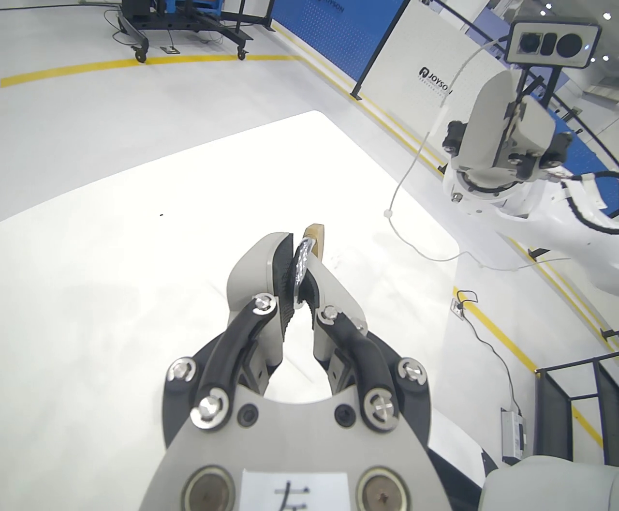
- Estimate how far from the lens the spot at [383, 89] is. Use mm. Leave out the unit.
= 2528
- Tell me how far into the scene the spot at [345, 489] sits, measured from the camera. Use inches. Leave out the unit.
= 1.9
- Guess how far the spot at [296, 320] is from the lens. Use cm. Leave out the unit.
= 33.6
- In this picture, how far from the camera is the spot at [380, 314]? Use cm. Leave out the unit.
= 41.0
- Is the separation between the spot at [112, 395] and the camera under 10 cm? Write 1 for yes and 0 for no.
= 0
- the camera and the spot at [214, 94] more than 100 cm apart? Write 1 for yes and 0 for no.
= 1
